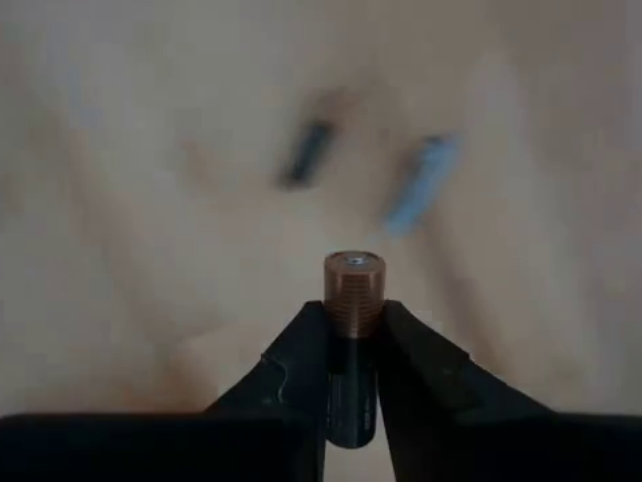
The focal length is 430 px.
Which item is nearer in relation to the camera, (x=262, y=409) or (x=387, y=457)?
(x=262, y=409)

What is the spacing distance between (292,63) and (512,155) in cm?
9.8

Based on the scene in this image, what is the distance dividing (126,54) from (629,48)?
197 mm

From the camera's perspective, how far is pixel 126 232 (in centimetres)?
20.2

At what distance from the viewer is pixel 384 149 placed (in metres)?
0.183

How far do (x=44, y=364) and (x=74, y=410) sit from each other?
0.031m

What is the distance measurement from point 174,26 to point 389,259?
133mm

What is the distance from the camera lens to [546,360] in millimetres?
209

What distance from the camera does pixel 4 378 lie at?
23.3 cm

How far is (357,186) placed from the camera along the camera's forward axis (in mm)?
189

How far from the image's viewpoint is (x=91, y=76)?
18.1 centimetres

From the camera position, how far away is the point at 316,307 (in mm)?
100

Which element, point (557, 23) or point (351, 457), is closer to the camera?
point (557, 23)

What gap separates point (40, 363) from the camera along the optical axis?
0.228 meters

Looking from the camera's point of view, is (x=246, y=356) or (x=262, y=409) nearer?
(x=262, y=409)

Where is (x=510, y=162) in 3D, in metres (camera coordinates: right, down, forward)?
(0.078, -0.032, 0.182)

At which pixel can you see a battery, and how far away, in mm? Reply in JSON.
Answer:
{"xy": [353, 289], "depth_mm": 93}

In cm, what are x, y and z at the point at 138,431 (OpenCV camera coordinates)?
(-1.5, 1.6, 3.5)
